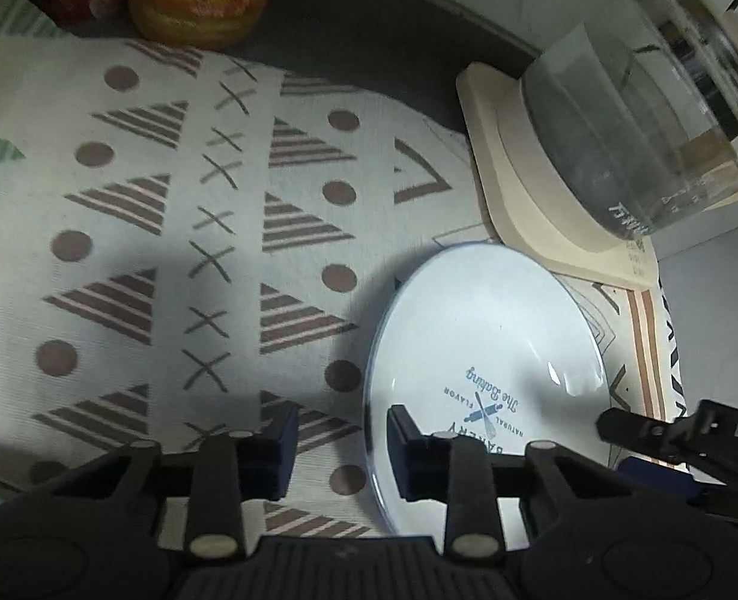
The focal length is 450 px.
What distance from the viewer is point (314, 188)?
0.704ft

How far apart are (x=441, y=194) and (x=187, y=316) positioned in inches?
6.15

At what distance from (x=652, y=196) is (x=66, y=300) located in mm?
296

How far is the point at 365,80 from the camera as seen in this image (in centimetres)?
24.7

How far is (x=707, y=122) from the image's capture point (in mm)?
168

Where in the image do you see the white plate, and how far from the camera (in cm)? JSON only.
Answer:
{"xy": [488, 328], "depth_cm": 23.8}

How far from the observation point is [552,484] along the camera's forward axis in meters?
0.077

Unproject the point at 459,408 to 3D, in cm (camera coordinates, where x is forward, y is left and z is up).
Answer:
(21.7, -4.6, -5.4)

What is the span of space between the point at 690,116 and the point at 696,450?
0.162 metres

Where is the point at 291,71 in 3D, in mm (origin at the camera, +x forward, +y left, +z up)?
(224, 42, 128)

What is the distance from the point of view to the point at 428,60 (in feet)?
0.930

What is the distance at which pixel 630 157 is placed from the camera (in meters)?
0.208

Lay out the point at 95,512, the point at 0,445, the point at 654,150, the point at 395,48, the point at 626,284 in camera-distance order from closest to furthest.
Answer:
the point at 95,512, the point at 0,445, the point at 654,150, the point at 395,48, the point at 626,284

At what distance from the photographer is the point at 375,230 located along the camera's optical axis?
224 millimetres

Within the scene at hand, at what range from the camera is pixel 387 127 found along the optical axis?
0.799 ft

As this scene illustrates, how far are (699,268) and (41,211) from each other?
1.085 m

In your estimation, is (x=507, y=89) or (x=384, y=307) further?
(x=507, y=89)

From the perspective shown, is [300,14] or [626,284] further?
[626,284]

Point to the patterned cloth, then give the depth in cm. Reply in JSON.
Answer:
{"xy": [158, 244], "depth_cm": 16.8}
